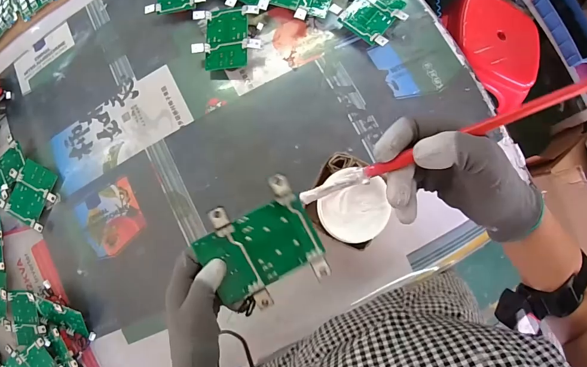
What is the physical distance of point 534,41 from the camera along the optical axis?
904mm

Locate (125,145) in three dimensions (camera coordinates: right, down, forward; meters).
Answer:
(-0.286, -0.071, 0.586)

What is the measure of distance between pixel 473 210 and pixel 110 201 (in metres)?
0.55

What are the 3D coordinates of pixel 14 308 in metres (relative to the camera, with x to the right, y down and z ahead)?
(-0.542, 0.240, 0.539)

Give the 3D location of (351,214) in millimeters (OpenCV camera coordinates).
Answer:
(79, 41, 496)

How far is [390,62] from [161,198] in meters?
0.45

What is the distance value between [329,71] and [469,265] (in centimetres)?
104.5

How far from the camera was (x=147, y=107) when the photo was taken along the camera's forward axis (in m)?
0.59

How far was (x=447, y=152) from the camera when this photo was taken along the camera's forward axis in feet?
0.78

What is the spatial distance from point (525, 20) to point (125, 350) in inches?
53.67

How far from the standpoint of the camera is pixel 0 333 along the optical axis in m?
0.56

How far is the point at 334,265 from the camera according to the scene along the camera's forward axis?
22.30 inches

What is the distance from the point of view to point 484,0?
0.92 metres

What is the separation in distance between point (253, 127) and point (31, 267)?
20.10 inches

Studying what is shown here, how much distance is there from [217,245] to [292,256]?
0.245ft

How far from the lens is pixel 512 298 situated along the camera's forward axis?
0.977 feet

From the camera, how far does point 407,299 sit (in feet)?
1.42

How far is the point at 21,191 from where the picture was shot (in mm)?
549
